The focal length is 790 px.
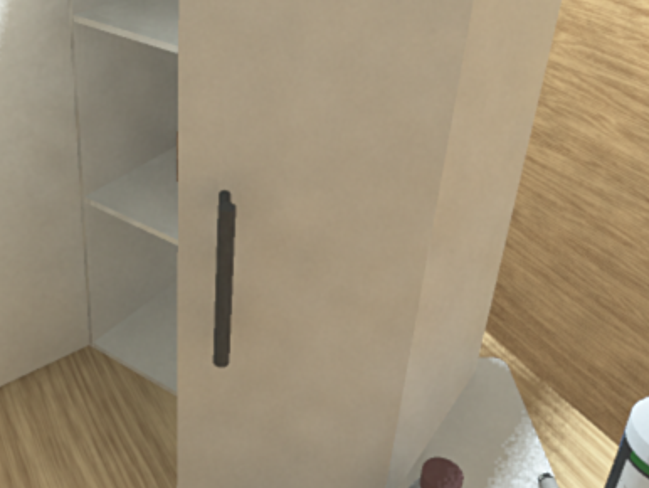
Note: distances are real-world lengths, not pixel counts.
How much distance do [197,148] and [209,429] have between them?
23.5cm

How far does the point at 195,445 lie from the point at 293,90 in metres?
0.294

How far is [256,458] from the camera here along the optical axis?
62.5 centimetres

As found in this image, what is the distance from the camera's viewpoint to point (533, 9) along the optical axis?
579 mm

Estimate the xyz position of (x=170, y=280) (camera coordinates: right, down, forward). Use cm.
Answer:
(-17.8, 4.2, 91.2)

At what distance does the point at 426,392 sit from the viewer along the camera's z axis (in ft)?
2.287

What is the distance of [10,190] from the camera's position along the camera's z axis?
66.6 cm

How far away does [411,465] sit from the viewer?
2.436 ft

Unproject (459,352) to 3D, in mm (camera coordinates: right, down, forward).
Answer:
(122, 97, 762)

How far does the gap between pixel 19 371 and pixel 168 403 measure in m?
0.151

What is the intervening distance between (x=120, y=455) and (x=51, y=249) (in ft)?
0.643

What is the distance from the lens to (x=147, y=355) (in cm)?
81.6

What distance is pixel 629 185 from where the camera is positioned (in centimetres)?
110.6

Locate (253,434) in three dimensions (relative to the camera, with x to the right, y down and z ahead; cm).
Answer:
(-5.5, 14.2, 61.0)

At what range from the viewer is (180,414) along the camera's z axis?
589mm

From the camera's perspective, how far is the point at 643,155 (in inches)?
42.35
